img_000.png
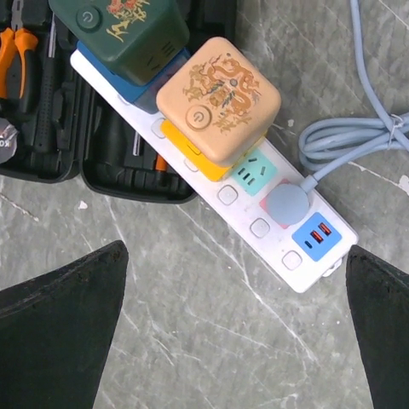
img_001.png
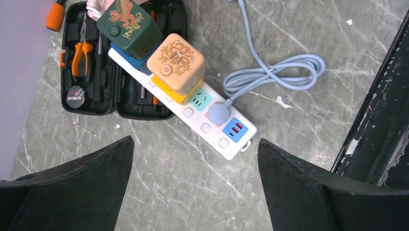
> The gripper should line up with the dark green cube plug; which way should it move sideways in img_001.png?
left
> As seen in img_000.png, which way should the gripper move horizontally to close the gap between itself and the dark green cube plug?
left
